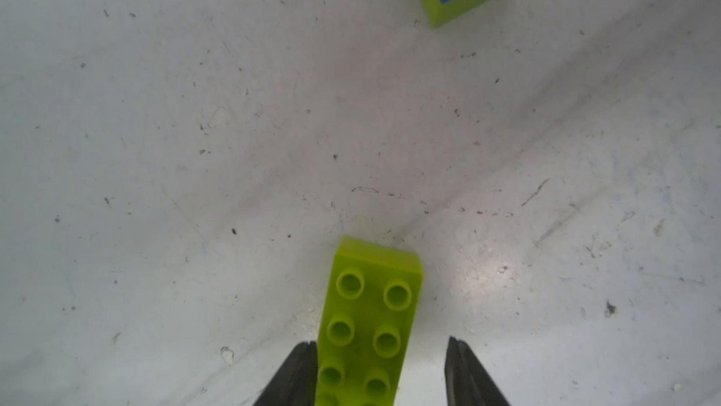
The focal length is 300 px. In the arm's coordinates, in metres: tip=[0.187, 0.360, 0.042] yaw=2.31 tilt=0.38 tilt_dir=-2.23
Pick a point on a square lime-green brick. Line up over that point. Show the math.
Square lime-green brick: pixel (376, 275)
Where the gripper would land: (383, 352)
Gap right in the picture ≈ -0.003 m
Gap up in the picture ≈ 0.024 m
Picture right, in the arm's axes = (cos(yaw), sin(yaw)) = (cos(2.31), sin(2.31)) = (-0.674, 0.739)
Picture up, in the arm's axes = (-sin(yaw), cos(yaw)) = (-0.739, -0.674)
Move = gap right × picture right + gap up × picture up = -0.003 × (-0.674, 0.739) + 0.024 × (-0.739, -0.674) = (-0.016, -0.018) m
New position = tip + move = (0.187, 0.360) + (-0.016, -0.018) = (0.171, 0.342) m
Length of the move = √((-0.016)² + (-0.018)²) = 0.024 m
Already lined up (within 0.02 m)? 0.024 ≥ 0.02, so no
